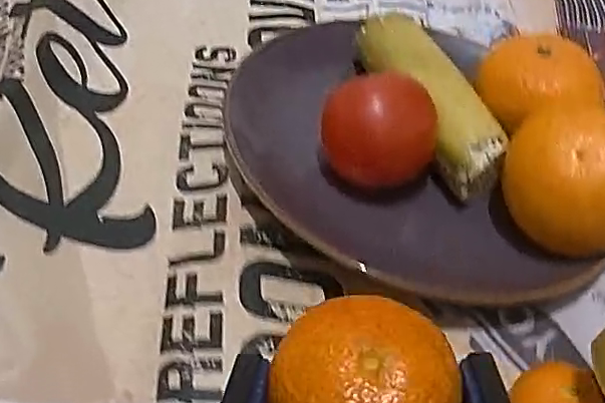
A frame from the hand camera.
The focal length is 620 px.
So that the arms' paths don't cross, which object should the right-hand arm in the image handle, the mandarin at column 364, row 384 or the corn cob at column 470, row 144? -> the corn cob
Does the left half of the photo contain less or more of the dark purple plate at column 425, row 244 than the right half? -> less
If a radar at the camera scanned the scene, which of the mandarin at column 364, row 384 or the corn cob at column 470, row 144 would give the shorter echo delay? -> the mandarin
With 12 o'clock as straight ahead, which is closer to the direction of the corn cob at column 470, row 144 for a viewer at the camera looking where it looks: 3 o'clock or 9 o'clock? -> 3 o'clock
